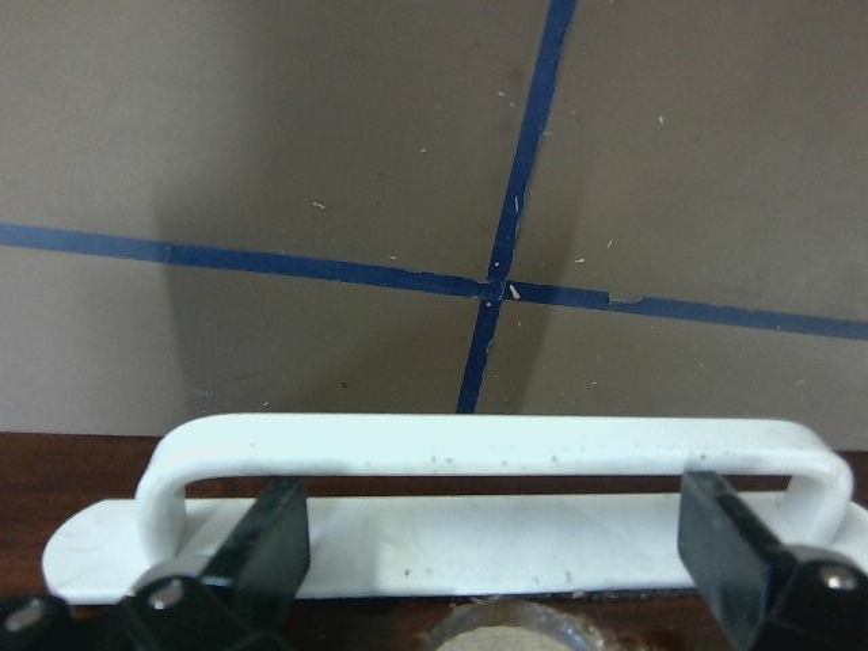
What is the distance that the fingertips are from the white bar handle at pixel (490, 446)? roughly 2.0cm
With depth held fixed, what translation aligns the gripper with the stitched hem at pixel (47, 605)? I don't see any stitched hem in this image.
